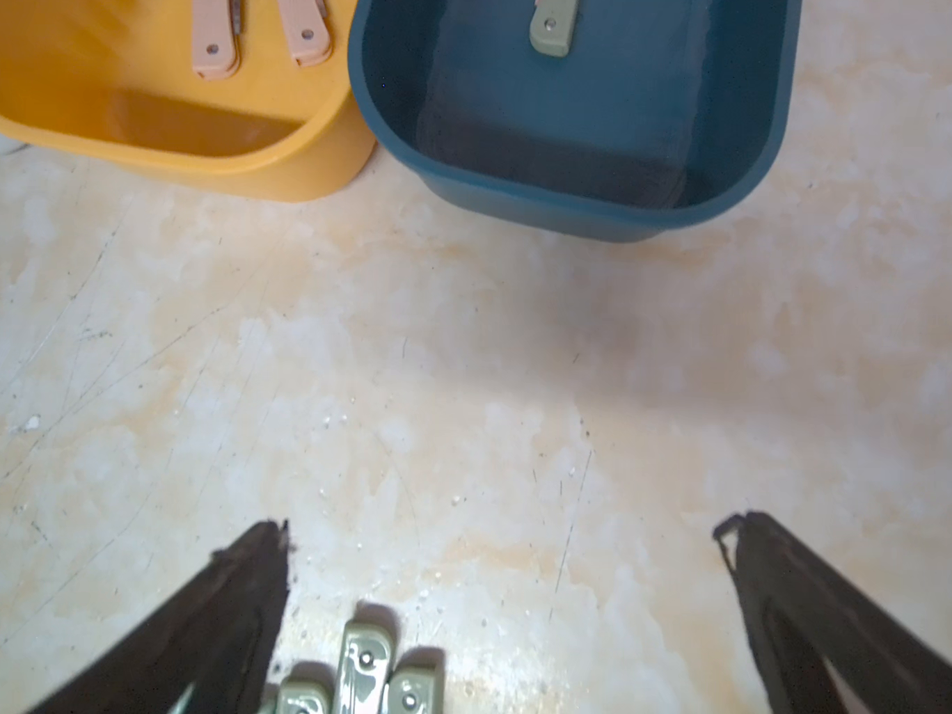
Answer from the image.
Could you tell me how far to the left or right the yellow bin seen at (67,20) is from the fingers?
8.4 inches left.
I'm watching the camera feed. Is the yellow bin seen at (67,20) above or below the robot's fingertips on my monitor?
Above.
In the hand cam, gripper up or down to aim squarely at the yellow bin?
Up.
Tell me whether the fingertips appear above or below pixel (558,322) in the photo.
Below.
